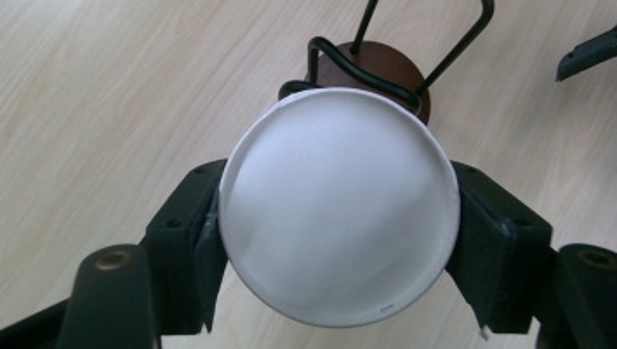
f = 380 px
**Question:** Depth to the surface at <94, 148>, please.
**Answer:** 30.0cm

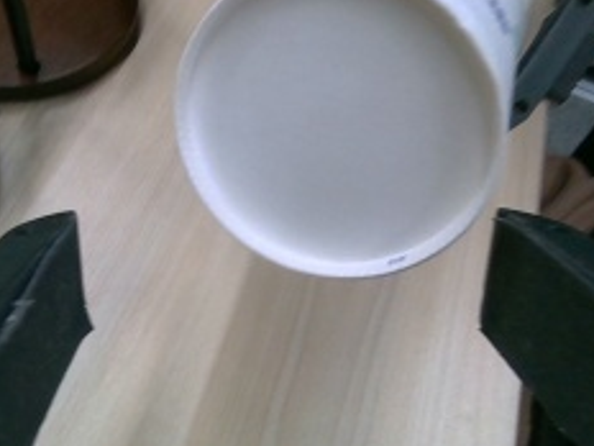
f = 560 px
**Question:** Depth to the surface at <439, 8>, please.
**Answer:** 7.5cm

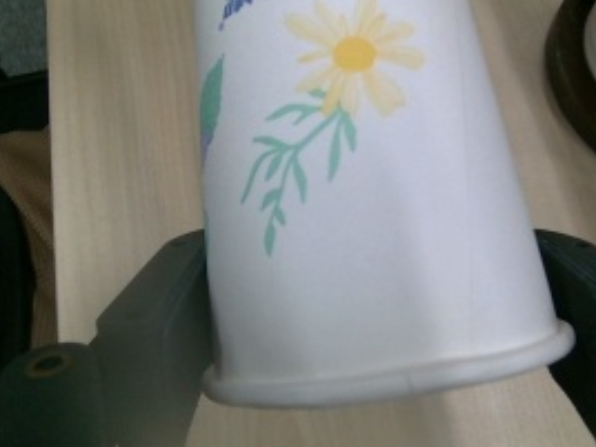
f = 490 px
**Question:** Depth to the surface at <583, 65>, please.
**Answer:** 17.4cm

